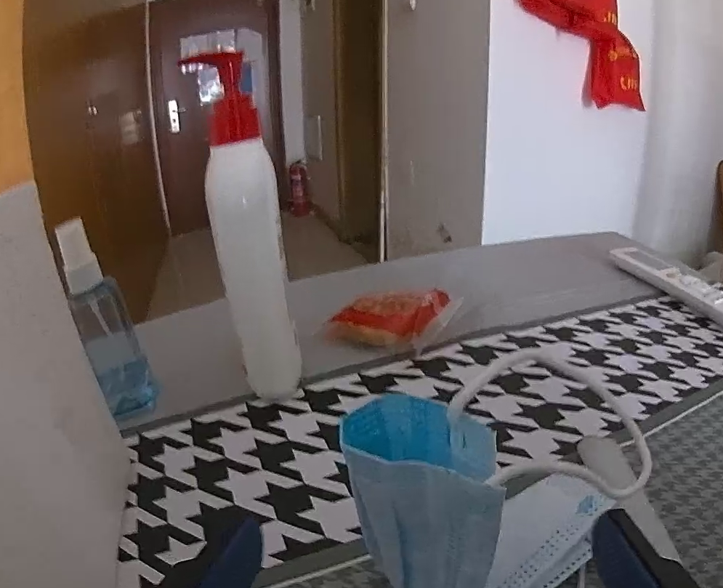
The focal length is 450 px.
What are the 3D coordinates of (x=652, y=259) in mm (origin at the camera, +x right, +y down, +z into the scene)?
(299, -50, 400)

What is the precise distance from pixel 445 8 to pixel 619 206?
3.155ft

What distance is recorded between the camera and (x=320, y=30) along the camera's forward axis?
2.668 m

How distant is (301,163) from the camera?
3545 mm

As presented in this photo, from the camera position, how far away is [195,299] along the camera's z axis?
7.554ft

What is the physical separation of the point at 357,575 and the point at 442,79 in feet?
5.008

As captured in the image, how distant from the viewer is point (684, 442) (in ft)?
0.629

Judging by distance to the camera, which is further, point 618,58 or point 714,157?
point 714,157

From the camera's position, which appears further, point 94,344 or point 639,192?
point 639,192

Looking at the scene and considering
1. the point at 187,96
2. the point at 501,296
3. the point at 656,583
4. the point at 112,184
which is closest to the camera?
the point at 656,583

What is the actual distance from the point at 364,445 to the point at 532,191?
1406 mm

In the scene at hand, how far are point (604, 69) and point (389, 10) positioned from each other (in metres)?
0.953

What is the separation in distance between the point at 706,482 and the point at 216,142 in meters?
0.310

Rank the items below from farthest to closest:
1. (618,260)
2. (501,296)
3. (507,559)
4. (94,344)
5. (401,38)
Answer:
(401,38), (618,260), (501,296), (94,344), (507,559)

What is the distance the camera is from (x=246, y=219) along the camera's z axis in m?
0.217

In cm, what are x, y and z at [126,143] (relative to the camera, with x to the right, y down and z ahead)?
(-132.5, -90.3, 218.9)

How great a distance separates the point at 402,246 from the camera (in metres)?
2.008

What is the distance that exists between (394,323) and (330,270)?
86.16 inches

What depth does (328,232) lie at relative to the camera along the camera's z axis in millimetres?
3096

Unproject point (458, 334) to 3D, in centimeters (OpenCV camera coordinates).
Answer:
(6.8, 2.8, 31.1)

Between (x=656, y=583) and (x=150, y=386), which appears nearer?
(x=656, y=583)

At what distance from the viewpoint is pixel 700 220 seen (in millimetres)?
1674

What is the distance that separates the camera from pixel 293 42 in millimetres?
3202
